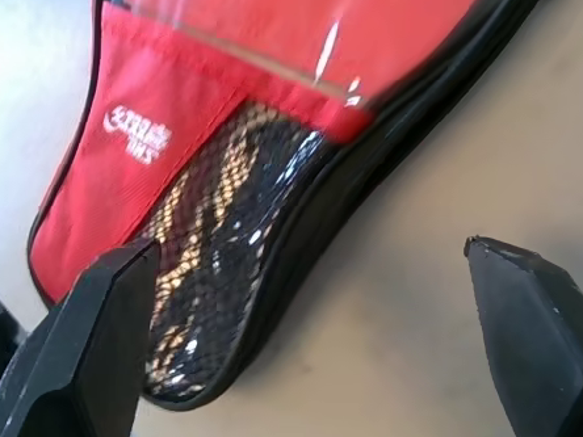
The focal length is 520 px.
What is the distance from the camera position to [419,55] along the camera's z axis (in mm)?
156

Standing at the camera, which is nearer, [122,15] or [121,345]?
[121,345]

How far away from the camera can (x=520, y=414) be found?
0.311ft

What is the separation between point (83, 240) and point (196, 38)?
0.090 metres

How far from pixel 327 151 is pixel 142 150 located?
0.243 feet

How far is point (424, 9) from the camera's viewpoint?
0.157 metres

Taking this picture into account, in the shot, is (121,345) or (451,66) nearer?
(121,345)

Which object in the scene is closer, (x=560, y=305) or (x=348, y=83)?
(x=560, y=305)

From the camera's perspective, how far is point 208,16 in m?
0.190

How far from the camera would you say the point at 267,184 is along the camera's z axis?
169mm

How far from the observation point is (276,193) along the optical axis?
0.166 metres

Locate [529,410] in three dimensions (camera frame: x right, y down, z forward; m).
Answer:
(0.042, 0.034, 0.092)

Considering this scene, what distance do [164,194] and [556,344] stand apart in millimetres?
138

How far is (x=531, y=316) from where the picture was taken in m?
0.093

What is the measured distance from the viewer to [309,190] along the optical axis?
0.161m

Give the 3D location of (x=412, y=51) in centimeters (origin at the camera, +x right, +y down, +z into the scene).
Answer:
(3.6, -5.0, 15.7)

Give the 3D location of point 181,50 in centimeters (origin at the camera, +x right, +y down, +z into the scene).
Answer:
(-4.0, -6.2, 19.0)

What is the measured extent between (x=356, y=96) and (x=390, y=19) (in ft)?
0.086

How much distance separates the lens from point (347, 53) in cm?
16.6

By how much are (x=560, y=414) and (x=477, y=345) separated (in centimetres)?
8.0
